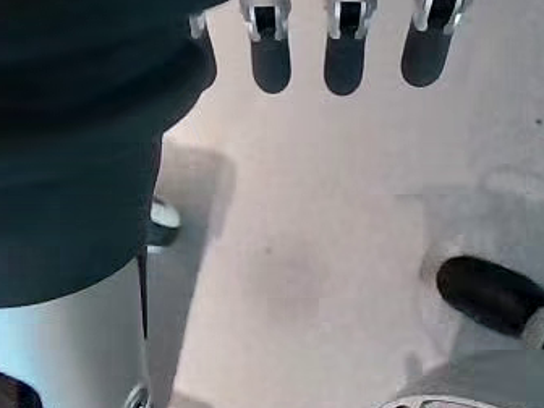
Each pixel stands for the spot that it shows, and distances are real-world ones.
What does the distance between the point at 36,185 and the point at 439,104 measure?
64.4cm

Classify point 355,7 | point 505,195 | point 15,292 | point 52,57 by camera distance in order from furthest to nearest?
1. point 505,195
2. point 355,7
3. point 15,292
4. point 52,57

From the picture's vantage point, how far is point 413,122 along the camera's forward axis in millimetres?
661

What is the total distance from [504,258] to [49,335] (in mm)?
602

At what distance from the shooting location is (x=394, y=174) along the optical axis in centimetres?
66.3

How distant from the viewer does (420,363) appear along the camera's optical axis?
2.055ft

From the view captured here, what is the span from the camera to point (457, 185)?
2.072ft

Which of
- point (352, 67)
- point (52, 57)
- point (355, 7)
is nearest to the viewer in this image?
point (52, 57)

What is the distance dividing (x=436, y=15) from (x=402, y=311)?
1.739ft

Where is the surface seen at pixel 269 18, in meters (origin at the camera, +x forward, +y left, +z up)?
(0.170, 0.001, 0.062)

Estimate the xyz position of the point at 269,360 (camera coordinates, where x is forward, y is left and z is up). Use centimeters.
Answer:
(70.1, 0.2, -21.2)

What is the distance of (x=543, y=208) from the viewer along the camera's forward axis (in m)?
0.590

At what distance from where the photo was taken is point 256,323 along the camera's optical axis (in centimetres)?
71.3

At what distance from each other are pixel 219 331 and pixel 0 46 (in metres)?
0.705

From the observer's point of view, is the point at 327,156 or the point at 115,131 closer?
the point at 115,131

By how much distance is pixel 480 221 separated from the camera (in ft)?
2.022

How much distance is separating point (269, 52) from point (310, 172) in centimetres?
52.6

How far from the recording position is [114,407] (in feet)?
0.350

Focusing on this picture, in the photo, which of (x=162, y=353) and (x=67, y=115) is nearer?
(x=67, y=115)

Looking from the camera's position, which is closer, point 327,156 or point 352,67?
point 352,67

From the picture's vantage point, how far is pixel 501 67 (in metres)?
0.627

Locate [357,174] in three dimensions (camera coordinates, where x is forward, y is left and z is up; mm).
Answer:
(682, -115, 41)

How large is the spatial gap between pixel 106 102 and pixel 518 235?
0.617 meters
